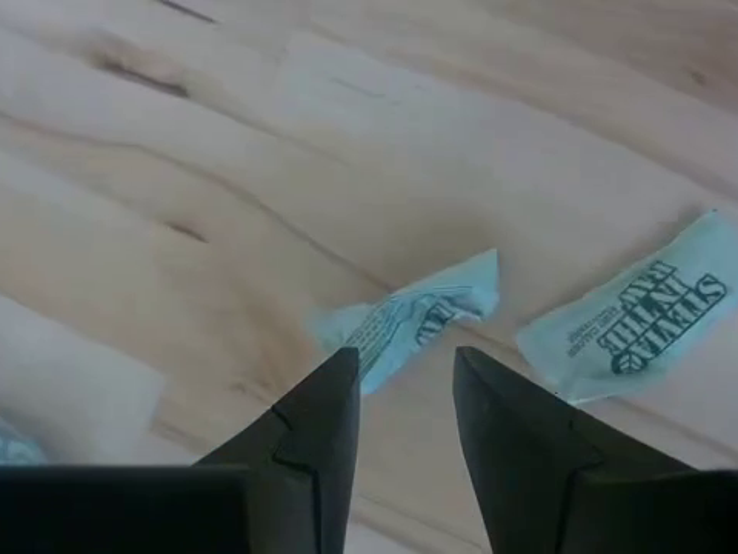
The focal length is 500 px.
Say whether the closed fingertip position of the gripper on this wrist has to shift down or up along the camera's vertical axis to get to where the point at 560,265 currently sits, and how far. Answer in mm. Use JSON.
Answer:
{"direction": "up", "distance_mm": 22}

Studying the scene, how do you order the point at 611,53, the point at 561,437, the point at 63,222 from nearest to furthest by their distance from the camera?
the point at 561,437
the point at 611,53
the point at 63,222

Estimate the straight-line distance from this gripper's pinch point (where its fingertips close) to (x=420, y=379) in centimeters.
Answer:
3.7

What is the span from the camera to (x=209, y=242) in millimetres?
143

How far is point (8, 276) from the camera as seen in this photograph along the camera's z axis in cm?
15.2

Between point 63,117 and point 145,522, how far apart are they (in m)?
0.142

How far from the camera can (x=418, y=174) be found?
0.134m

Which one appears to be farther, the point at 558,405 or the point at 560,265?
the point at 560,265

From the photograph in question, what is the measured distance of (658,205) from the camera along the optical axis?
0.424 ft

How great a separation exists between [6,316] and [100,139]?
66 millimetres

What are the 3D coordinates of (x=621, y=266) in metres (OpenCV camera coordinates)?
(0.067, -0.003, 0.133)

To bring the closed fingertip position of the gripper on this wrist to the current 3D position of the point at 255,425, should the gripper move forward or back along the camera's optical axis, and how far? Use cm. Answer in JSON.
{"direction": "back", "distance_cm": 4.1}

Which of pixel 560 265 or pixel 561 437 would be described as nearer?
pixel 561 437

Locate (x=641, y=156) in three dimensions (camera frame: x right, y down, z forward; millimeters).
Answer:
(70, -31, 128)

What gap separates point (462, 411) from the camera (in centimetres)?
9.9

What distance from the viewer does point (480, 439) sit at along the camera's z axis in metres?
0.089

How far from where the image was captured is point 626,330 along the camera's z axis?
127 millimetres

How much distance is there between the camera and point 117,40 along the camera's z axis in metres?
0.135

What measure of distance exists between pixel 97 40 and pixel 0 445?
0.127 m

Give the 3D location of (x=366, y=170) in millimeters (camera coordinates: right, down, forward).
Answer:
(-1, -29, 135)

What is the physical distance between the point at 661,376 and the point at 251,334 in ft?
0.381

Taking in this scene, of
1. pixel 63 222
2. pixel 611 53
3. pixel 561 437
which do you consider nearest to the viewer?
pixel 561 437

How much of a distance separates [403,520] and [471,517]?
2.1 centimetres

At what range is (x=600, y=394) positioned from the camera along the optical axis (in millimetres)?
129

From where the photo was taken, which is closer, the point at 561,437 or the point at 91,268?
the point at 561,437

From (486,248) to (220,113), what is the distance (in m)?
0.082

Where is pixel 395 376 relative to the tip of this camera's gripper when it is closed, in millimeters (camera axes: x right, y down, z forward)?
(-1, 10, 36)
